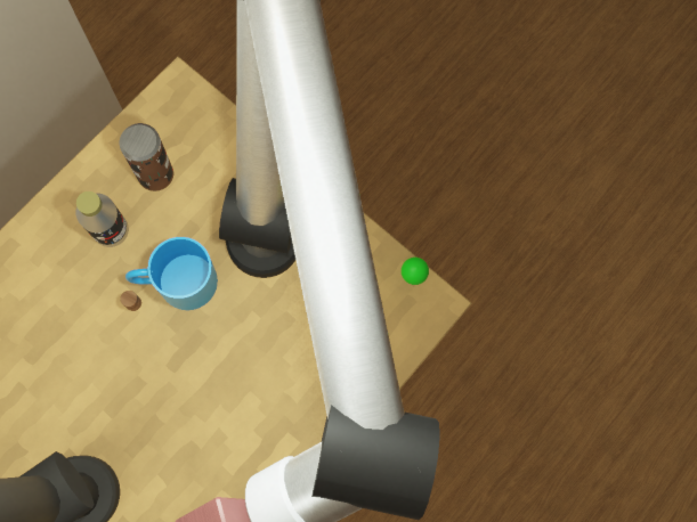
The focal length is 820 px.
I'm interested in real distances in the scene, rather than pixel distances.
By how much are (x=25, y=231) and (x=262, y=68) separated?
0.636 meters

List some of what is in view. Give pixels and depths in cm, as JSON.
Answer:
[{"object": "ball", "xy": [414, 270], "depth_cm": 114.6}, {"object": "mug", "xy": [179, 274], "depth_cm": 115.8}, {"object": "bottle", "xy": [102, 219], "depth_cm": 106.5}]

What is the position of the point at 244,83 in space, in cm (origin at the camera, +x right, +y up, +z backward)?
(-10.2, 17.4, -80.0)

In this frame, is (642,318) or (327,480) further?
(642,318)

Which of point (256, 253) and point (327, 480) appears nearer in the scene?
point (327, 480)

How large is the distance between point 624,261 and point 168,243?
1.313 meters

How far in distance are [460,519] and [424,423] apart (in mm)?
1300

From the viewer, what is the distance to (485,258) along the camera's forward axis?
2004 millimetres

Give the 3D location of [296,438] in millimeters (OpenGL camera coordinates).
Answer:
(-72, -242, -1121)

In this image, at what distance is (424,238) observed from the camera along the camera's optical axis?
2.005 metres

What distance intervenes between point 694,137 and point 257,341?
1462 mm

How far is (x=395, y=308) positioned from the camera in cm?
117.2

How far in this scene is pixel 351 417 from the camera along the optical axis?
643 mm

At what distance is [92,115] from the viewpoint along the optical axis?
73.68 inches

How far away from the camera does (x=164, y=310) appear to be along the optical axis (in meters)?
1.149

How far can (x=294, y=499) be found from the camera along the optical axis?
66.1 centimetres

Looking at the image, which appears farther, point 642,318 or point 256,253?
point 642,318

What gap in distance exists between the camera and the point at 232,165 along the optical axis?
1.204 m
